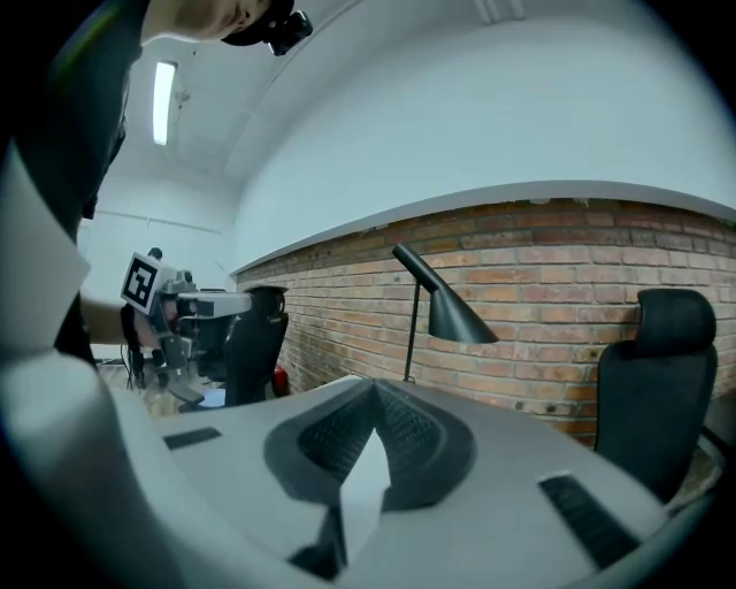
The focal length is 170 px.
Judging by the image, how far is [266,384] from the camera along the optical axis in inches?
29.84

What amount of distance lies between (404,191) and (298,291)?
94.2cm

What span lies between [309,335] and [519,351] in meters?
1.049

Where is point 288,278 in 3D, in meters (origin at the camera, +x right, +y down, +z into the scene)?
(-0.661, -0.104, 1.266)

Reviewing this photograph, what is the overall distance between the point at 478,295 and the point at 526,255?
19.8 centimetres

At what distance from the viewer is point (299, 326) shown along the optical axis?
1.120 m

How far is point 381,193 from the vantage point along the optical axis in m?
0.607

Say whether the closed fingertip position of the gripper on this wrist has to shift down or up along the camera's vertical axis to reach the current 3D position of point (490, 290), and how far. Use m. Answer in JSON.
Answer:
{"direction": "up", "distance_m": 0.059}

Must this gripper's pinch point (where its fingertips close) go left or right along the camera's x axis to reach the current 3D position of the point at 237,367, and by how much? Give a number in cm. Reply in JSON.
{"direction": "left", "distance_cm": 57.7}

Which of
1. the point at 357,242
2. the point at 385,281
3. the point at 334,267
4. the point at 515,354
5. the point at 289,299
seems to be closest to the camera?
the point at 515,354

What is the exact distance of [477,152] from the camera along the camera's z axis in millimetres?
401

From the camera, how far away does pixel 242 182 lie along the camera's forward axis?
2559 mm

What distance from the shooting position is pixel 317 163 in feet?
2.985

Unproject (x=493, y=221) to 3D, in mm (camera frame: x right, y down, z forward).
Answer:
(405, -239, 494)

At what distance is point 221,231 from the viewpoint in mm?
2338

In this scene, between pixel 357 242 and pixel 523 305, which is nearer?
pixel 523 305

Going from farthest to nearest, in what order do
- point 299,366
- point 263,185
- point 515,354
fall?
point 263,185 → point 299,366 → point 515,354

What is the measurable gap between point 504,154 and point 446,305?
1.591ft

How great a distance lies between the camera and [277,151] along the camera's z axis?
4.970ft

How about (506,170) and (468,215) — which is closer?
(506,170)

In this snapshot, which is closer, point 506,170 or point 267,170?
point 506,170

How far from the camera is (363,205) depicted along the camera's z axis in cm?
65.5

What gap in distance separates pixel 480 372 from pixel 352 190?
0.867 meters

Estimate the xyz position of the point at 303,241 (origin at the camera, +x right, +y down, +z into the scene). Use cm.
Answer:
(-40.3, -29.5, 93.6)

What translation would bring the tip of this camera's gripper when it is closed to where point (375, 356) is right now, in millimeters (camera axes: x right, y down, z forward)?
(16, 226, 630)

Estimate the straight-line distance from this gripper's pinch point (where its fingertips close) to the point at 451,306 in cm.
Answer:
29.0

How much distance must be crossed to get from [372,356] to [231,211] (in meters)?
3.531
